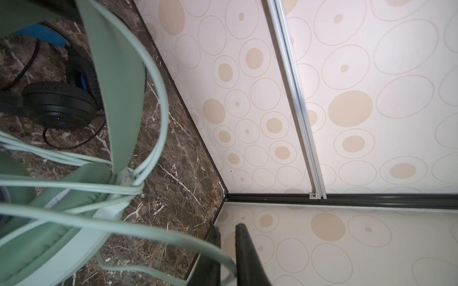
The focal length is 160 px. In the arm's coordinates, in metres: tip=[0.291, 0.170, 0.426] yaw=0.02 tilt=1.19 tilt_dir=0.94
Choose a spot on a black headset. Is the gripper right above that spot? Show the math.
Black headset: pixel (59, 106)
Going straight down, the gripper lands at: (45, 215)
Gap right in the image ≈ -0.047 m, after correcting for the viewing angle (in raw pixels, the point is right of the landing spot)
Gap up in the image ≈ 0.165 m
Image right, in the arm's axes = (cos(yaw), sin(yaw)) = (cos(0.02), sin(0.02)) = (1.000, 0.020)
Image up, in the arm's axes = (-sin(yaw), cos(yaw)) = (-0.020, 1.000)
Move = gap right × image right + gap up × image up = -0.047 × (1.000, 0.020) + 0.165 × (-0.020, 1.000) = (-0.050, 0.164) m
New position = tip + move = (0.291, 0.170) + (-0.050, 0.164) = (0.241, 0.334) m
Length of the move = √((-0.050)² + 0.164²) = 0.171 m
Lined up (within 0.02 m)? 0.171 ≥ 0.02, so no
